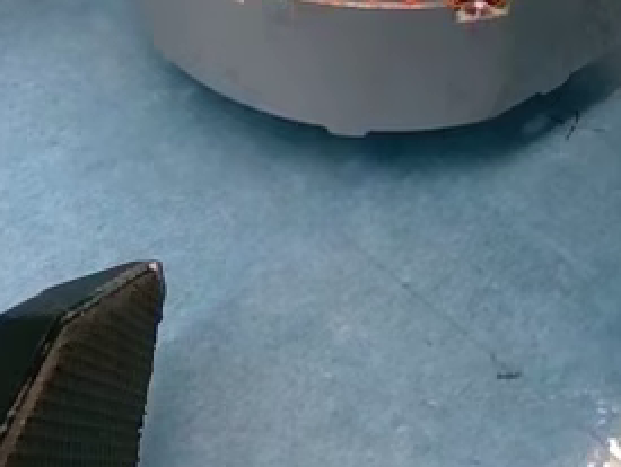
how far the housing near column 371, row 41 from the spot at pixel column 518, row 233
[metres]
about 0.036m
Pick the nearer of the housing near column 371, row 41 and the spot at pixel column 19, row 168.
the housing near column 371, row 41
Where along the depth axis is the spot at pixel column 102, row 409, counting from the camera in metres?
about 0.091m
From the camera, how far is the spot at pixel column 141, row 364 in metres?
about 0.103m
